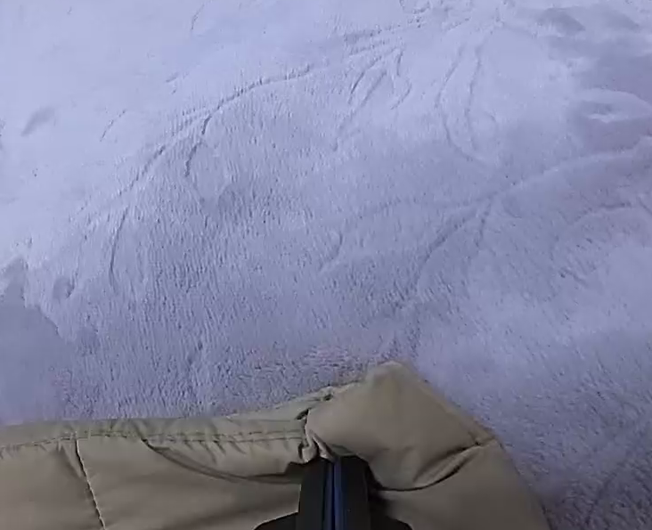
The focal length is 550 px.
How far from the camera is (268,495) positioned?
0.329 feet

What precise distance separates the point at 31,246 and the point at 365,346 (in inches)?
4.33

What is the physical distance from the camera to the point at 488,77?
0.456 ft

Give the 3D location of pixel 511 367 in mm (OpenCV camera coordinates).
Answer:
(36, 19, 99)

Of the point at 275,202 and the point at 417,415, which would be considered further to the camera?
the point at 275,202

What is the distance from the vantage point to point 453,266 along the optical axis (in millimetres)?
112

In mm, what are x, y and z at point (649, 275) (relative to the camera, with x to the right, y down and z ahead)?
(67, 0, 99)

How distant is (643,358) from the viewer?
92 mm

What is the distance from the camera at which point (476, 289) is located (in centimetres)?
10.9

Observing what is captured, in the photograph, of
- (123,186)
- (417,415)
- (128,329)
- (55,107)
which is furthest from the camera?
(55,107)

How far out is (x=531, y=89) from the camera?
13.2cm

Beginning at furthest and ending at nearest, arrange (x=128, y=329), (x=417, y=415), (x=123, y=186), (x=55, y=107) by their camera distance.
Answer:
(x=55, y=107) > (x=123, y=186) > (x=128, y=329) > (x=417, y=415)

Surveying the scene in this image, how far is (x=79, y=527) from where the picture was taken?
0.101 meters

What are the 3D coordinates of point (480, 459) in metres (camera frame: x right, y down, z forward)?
(0.027, 0.034, 0.089)

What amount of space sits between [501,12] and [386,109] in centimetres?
5.8

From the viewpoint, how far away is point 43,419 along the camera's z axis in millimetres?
118

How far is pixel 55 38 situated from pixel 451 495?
29.4 cm

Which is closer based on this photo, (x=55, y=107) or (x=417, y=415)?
(x=417, y=415)

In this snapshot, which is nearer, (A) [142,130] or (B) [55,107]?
(A) [142,130]

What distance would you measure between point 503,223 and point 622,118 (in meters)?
0.046

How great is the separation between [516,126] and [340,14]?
0.278 ft

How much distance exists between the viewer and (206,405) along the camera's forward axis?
0.108 m
